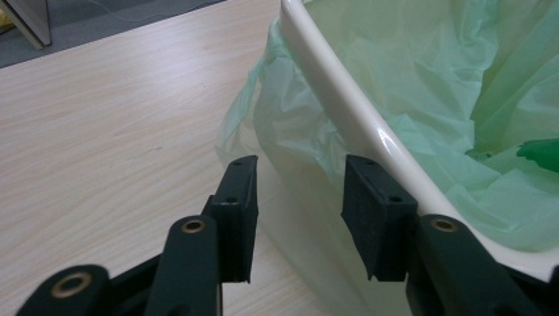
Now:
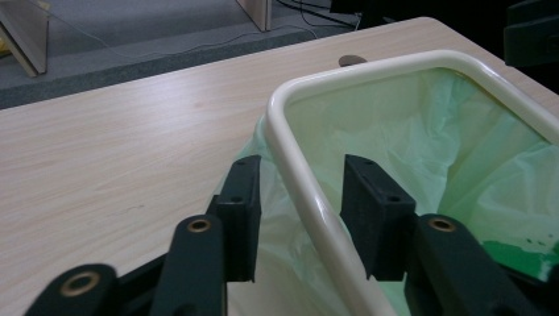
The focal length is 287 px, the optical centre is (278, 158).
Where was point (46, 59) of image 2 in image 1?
[50, 30]
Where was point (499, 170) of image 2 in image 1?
[544, 68]
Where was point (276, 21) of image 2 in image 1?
out of view
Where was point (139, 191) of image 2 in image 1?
[155, 134]
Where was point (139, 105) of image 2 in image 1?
[146, 52]
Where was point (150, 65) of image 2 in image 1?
hidden
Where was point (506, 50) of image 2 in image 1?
moved
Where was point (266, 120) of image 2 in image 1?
[283, 17]
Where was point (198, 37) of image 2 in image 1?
out of view
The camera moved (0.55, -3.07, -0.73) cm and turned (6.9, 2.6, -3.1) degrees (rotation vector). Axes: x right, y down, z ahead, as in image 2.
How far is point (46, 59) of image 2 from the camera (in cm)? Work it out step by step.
Match in image 1: (50, 30)
Lens distortion: small
Corrected for the turn = (50, 30) rotated by (-6.9, -2.6, 3.1) degrees = (46, 54)
Parallax in y = 54 - 59 = -5 px, too small to triangulate
Depth by eye ≈ 144.0 cm
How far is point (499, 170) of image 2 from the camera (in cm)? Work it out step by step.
Match in image 1: (544, 68)
Lens distortion: small
Corrected for the turn = (544, 68) rotated by (-6.9, -2.6, 3.1) degrees = (518, 121)
Parallax in y = 121 - 170 = -49 px
Pixels from centre = 121 - 158 = -37 px
Depth = (focal length * move down - pixels from centre * move ahead) / parallax = (287 * (-3.07) - (-37) * (-0.73)) / (-49) = (-881.09 - 27.01) / (-49) = -908.1 / (-49) = 18.5 cm
